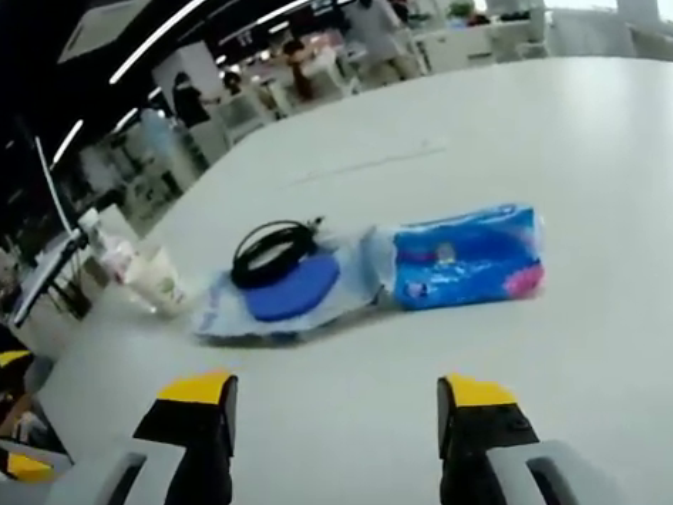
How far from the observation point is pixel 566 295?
0.183 m

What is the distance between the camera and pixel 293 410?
20.8cm

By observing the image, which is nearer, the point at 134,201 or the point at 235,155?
the point at 235,155

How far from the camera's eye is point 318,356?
0.241 m

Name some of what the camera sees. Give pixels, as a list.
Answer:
- monitor (53,265)
- square vent (101,23)

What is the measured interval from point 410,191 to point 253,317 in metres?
0.242

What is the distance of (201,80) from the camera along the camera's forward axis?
4266 millimetres

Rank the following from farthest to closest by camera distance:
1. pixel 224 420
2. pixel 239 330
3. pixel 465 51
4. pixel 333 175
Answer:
1. pixel 465 51
2. pixel 333 175
3. pixel 239 330
4. pixel 224 420

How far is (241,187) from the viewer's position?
2.122ft

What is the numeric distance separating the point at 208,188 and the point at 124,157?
4.675 meters

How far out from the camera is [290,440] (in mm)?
189

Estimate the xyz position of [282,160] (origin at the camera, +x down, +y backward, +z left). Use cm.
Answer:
(-21.5, -67.3, 12.6)

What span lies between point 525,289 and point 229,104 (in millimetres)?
2944

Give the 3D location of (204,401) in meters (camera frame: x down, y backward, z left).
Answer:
(0.048, -0.080, 0.041)

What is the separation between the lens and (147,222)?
11.200 feet

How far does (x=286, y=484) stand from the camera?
0.161m

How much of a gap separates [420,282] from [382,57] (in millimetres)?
2665

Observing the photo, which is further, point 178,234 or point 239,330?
point 178,234
